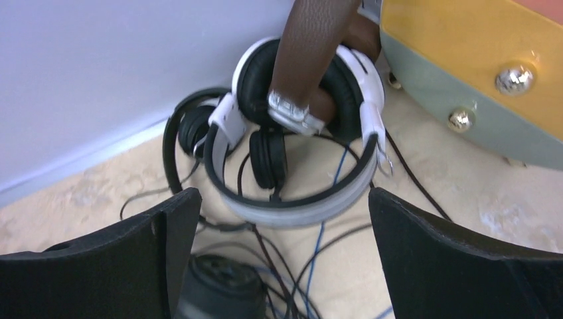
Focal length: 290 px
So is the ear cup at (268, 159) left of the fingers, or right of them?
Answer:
Left
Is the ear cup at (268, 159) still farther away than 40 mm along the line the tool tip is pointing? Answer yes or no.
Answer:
Yes
